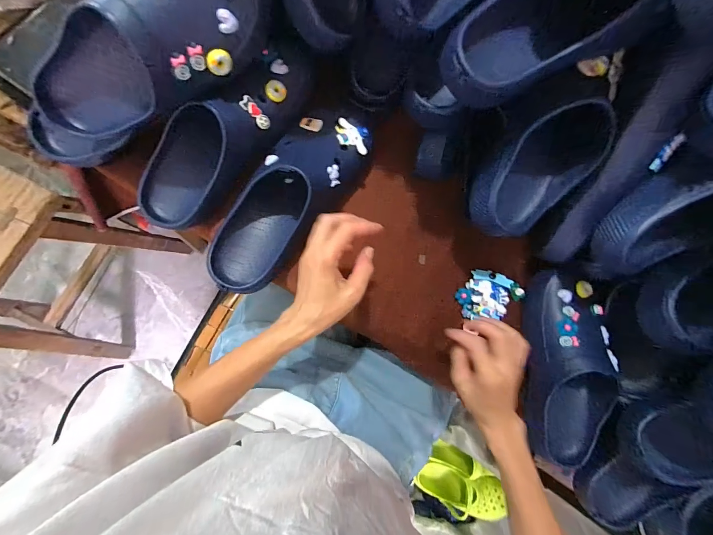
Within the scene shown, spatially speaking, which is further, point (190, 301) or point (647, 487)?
point (190, 301)

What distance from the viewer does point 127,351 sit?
102.5 cm

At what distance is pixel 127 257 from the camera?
1059mm

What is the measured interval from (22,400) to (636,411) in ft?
5.152

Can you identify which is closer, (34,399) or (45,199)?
(45,199)

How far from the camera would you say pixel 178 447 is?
0.246 m

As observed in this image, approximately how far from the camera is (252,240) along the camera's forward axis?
0.449 meters

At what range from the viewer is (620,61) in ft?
1.283

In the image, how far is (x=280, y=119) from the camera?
42.8 centimetres

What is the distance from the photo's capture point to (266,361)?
0.355 meters

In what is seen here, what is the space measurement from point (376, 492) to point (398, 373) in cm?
24.9

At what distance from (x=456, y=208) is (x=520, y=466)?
1.115 ft

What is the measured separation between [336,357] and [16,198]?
2.054ft

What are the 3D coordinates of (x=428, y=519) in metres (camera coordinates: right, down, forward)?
(0.226, 0.784, 1.019)

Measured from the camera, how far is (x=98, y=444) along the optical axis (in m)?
0.207

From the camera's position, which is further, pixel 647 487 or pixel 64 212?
pixel 64 212

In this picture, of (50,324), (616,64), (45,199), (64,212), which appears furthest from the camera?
(50,324)

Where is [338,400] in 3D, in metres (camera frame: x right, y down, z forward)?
(-0.027, 0.202, 0.498)

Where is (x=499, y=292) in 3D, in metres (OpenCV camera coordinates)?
(0.221, 0.038, 0.505)

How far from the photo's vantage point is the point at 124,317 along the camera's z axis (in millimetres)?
1061

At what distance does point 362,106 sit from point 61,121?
362 mm

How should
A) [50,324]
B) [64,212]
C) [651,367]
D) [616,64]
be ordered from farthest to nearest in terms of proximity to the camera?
[50,324], [64,212], [651,367], [616,64]

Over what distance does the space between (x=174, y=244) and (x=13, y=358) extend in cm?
62.1
